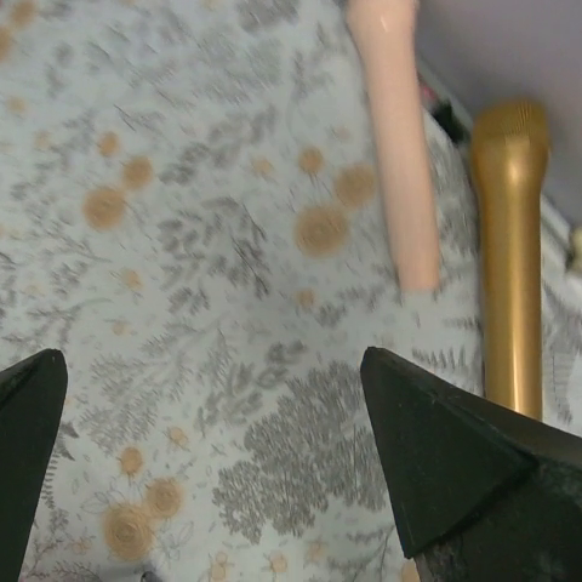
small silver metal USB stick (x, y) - Small silver metal USB stick not visible.
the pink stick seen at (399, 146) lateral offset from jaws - Right 12.5 centimeters.
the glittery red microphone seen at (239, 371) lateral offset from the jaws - No glittery red microphone visible.
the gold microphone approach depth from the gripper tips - 15.0 centimeters.
